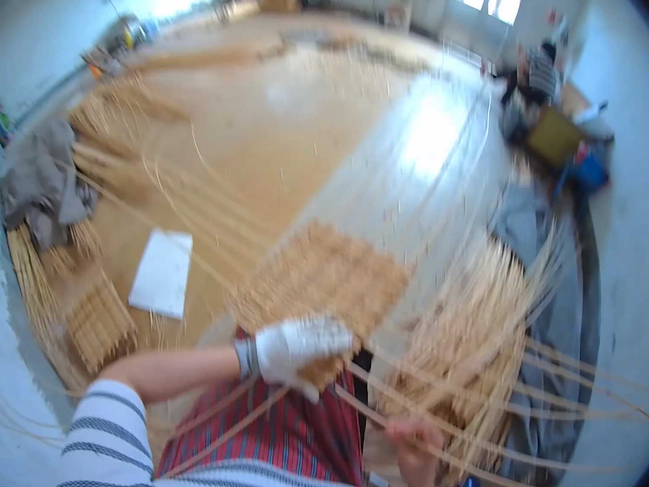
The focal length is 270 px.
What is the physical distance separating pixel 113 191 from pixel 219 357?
1183mm

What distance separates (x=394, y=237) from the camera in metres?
1.100

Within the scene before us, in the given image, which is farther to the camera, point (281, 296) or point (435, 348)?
point (435, 348)

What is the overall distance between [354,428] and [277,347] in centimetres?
21.1

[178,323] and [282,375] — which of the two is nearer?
[282,375]

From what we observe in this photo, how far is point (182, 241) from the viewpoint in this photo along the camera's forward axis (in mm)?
1001

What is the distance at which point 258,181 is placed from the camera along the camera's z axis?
1.165 metres

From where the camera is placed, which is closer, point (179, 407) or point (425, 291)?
point (179, 407)

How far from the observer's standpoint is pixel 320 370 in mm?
393

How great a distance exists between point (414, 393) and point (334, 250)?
56.1cm

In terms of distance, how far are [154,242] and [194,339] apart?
473mm

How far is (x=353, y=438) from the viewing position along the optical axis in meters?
0.376

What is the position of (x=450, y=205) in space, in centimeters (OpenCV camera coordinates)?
(64.2, -19.4, 123.3)

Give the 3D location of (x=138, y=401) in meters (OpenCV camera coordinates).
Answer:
(-0.233, 0.203, 0.228)

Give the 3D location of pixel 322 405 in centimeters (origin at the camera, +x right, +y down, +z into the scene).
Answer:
(0.2, 27.1, 38.4)

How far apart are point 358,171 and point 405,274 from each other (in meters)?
0.865

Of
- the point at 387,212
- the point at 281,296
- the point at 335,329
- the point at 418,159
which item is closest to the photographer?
the point at 335,329

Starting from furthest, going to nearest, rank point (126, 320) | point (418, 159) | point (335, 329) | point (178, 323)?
point (418, 159) > point (178, 323) > point (126, 320) > point (335, 329)

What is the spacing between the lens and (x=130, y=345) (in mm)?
712

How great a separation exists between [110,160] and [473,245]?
197.2cm

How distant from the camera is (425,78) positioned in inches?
74.09

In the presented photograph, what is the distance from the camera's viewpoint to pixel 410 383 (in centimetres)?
75.2

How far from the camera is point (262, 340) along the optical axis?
0.401m
